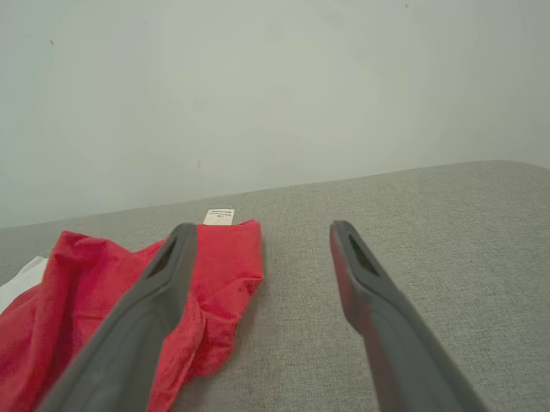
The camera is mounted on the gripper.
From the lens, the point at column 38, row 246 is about 39.8 cm away.
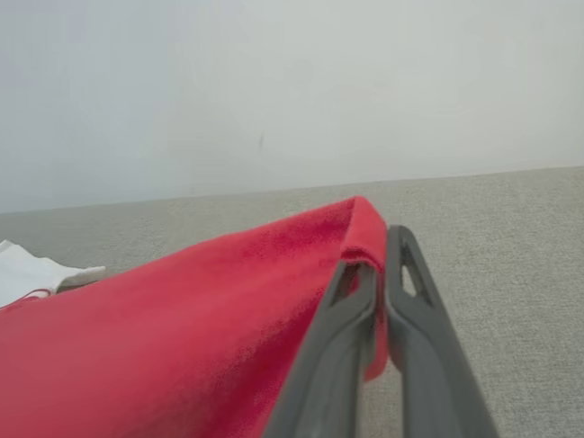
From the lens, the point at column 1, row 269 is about 39.4 cm away.
